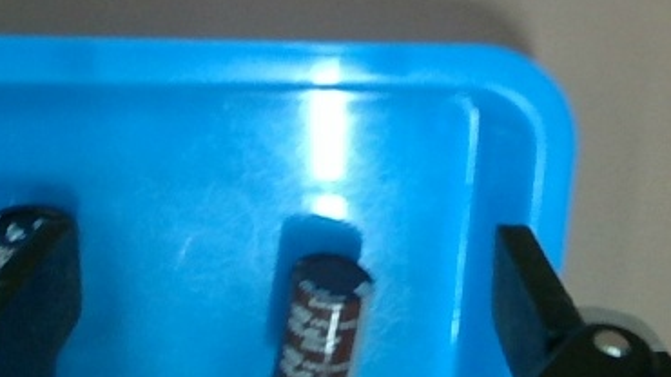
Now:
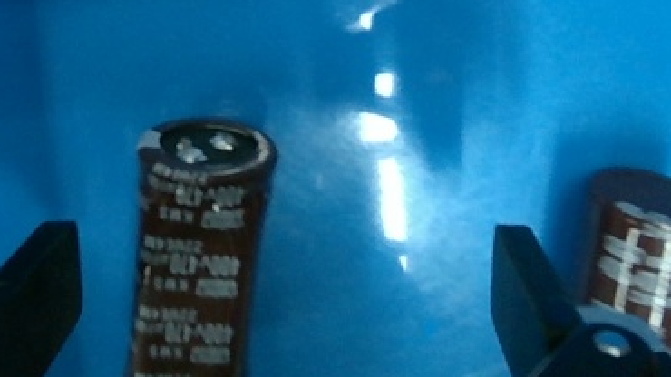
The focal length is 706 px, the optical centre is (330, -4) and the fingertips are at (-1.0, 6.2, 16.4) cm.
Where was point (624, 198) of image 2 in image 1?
[311, 278]
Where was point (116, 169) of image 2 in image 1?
out of view
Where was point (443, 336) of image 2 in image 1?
[201, 363]
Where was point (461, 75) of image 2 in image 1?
[213, 188]
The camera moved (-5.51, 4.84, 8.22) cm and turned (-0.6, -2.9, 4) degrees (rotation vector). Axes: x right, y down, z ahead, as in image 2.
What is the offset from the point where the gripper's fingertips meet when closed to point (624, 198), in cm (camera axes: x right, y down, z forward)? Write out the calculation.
Match in image 1: (311, 278)
Lens distortion: small
Corrected for the turn = (311, 278) rotated by (0.6, 2.9, -4) degrees = (366, 269)
Disparity in x = 366 - 624 = -258 px
Pixels from centre = 366 - 330 = 36 px
Depth = (focal length × move right - pixels from centre × move ahead) / disparity = (706 × (-5.51) - 36 × 8.22) / (-258) = (-3890.06 - 295.92) / (-258) = -4185.98 / (-258) = 16.2 cm
Right of the camera = (x - centre x) × depth / focal length = (624 - 330) × 16.2 / 706 = 6.7 cm
Down from the camera = (y - centre y) × depth / focal length = (198 - (-4)) × 16.2 / 706 = 4.6 cm
Offset = (right, down, depth) - fingertips = (6.7, 4.6, 16.2) - (-1.0, 6.2, 16.4) = (7.7, -1.6, -0.2) cm
Would closing now pinch that exact spot? no
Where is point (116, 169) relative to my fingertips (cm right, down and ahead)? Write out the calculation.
Match in image 1: out of view, so can't triangulate
Depth ≈ 16.6 cm
Right of the camera = (x - centre x) × depth / focal length = (116 - 330) × 16.6 / 706 = -5.0 cm
Down from the camera = (y - centre y) × depth / focal length = (169 - (-4)) × 16.6 / 706 = 4.1 cm
Offset = (right, down, depth) - fingertips = (-5.0, 4.1, 16.6) - (-1.0, 6.2, 16.4) = (-4.0, -2.1, 0.2) cm
Would closing now pinch that exact spot? no
